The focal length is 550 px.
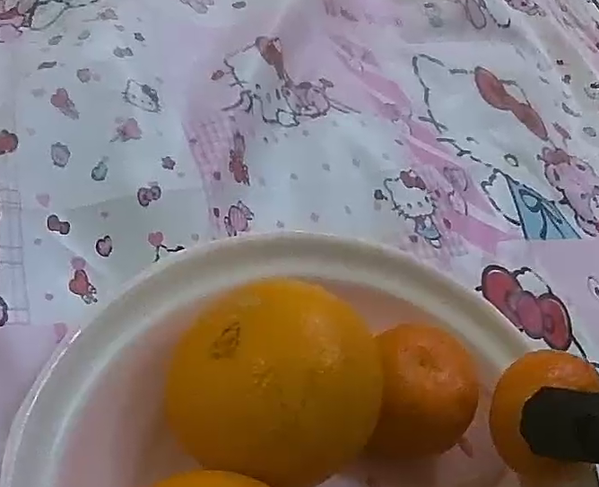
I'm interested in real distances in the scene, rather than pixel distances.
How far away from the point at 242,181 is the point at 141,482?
0.406ft

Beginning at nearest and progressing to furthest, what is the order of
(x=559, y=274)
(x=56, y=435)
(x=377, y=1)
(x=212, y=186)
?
1. (x=56, y=435)
2. (x=212, y=186)
3. (x=559, y=274)
4. (x=377, y=1)

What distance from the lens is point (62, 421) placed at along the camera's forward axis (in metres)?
0.135

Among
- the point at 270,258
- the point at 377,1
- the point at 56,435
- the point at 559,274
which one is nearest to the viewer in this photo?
the point at 56,435

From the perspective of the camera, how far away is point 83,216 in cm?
18.9

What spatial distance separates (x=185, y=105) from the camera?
232mm

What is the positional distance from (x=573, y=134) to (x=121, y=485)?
1.097ft

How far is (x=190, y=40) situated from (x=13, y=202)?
13.0 cm

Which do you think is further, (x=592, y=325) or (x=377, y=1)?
(x=377, y=1)

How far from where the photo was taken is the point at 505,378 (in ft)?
0.536

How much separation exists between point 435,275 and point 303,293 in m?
0.074

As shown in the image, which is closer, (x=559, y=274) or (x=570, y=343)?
(x=570, y=343)

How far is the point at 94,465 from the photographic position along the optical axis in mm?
137

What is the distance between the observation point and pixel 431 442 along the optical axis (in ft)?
0.549

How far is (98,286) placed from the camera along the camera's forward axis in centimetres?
17.8

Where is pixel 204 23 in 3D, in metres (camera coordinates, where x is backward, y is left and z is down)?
(-0.281, 0.044, -0.120)

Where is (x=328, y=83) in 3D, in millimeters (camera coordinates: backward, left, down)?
(-284, -18, -84)

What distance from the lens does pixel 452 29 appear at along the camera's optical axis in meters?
0.360

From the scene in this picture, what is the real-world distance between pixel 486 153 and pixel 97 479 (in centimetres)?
24.9

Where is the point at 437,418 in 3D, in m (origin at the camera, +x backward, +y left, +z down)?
(-0.166, -0.045, 0.052)

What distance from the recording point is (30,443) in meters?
0.125

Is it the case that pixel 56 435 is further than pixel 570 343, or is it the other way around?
pixel 570 343

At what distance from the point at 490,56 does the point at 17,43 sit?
29.2 centimetres
